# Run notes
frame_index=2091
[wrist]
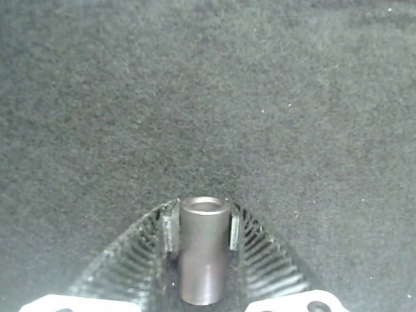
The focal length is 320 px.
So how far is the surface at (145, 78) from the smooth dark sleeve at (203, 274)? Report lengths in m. Approximately 0.080 metres.
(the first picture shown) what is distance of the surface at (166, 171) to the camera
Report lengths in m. Approximately 0.140 metres.
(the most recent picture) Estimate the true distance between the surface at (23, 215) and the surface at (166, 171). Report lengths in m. Approximately 0.067 metres.
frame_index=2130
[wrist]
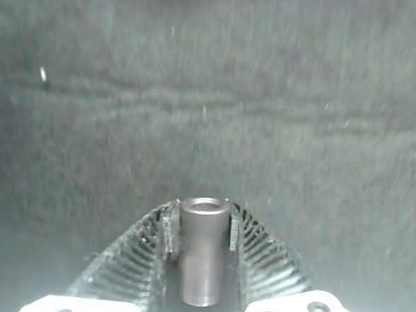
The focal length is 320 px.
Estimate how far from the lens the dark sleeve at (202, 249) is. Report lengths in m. Approximately 0.121 metres.
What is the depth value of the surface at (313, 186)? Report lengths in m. Approximately 0.144 metres.
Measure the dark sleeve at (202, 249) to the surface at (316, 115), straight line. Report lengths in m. Approximately 0.078 metres.
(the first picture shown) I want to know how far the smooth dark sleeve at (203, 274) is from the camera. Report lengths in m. Approximately 0.121 metres.
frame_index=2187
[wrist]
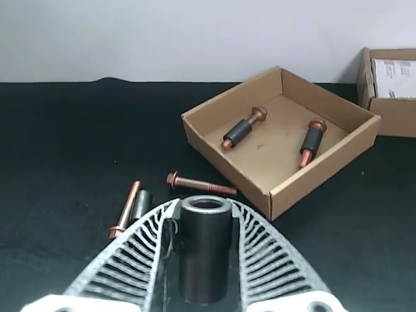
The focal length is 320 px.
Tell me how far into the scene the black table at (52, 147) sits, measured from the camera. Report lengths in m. Approximately 0.430 metres.
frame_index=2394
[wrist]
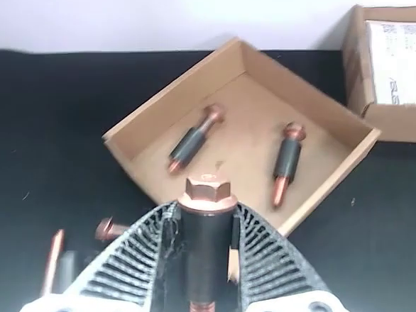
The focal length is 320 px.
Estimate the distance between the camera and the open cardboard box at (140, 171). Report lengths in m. Approximately 0.286 metres.
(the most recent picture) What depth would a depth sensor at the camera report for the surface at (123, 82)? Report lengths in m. Approximately 0.340 metres.
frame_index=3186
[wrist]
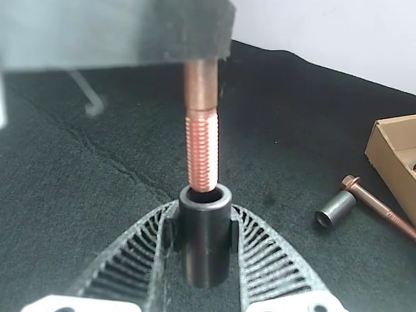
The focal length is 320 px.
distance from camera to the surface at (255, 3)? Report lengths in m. Approximately 0.462 metres.
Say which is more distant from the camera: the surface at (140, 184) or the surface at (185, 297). The surface at (140, 184).
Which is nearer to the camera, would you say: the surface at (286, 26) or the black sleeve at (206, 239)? The black sleeve at (206, 239).
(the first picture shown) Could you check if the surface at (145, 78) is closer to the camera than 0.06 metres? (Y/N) N.
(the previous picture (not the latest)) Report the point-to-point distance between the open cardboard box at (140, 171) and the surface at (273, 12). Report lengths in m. Approximately 0.190 metres.
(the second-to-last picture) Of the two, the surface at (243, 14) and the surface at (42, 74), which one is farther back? The surface at (42, 74).
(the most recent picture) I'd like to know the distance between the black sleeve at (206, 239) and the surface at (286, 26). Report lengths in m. Approximately 0.409 metres.
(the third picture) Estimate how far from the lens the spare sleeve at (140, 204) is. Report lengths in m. Approximately 0.315 metres.
